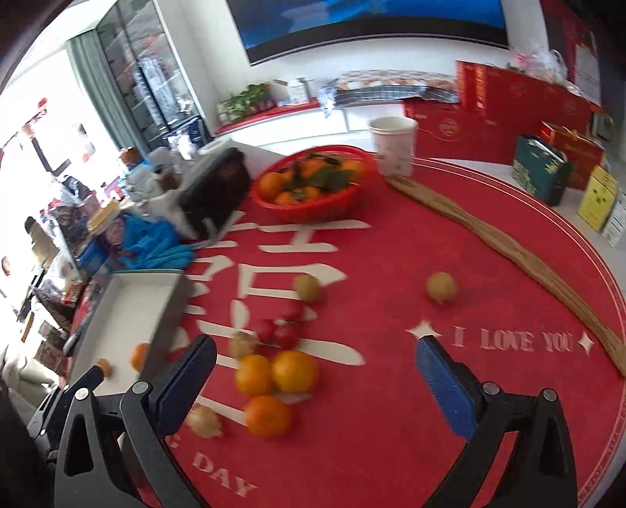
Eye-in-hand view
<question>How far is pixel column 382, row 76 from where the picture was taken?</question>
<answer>Approximately 108.4 cm.</answer>
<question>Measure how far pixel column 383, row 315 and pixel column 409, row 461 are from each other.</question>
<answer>Approximately 12.9 cm.</answer>
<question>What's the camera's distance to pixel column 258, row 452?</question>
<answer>Approximately 15.1 cm.</answer>
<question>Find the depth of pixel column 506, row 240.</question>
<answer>Approximately 20.7 cm.</answer>
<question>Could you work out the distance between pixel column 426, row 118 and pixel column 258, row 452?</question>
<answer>Approximately 137.7 cm.</answer>
